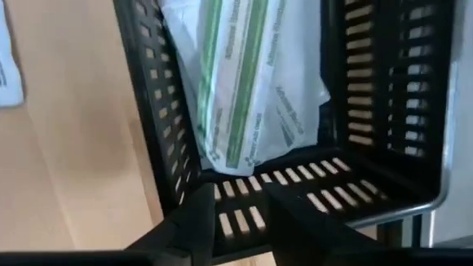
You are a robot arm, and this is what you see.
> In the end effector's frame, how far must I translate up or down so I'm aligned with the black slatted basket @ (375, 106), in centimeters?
Go 2.9 cm up.
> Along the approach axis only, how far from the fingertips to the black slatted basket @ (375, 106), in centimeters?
3.3 cm from the fingertips.
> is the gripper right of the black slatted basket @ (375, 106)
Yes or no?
No.
